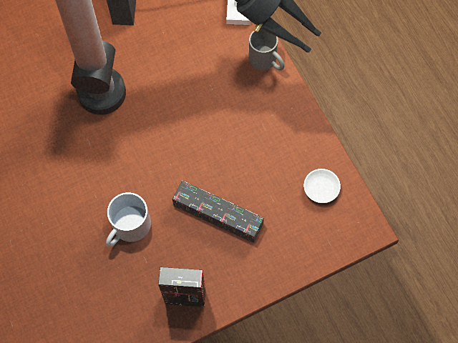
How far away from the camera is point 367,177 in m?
2.725

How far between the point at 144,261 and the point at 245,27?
625 millimetres

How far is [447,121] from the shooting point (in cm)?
279.2

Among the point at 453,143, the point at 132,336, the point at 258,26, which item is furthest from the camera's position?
the point at 453,143

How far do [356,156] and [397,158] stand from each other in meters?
0.127

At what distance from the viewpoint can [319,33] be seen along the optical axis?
1733mm

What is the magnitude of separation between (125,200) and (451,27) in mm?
1494

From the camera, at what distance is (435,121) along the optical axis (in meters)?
2.791

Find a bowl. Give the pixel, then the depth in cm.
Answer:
(322, 186), 196.1 cm

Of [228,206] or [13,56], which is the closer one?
[228,206]

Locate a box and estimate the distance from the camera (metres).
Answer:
[217, 211], 1.903 metres

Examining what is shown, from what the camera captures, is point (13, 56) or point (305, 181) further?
point (13, 56)

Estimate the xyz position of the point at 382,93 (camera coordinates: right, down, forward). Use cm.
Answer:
(49.5, -25.3, 283.0)

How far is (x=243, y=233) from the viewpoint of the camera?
1893mm

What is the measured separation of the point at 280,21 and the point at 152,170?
1.126 meters

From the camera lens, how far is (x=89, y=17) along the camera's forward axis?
1.703 meters

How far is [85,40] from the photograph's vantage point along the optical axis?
176.1 centimetres

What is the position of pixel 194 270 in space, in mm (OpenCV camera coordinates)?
(-68, 194, 1720)

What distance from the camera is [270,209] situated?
1947 millimetres
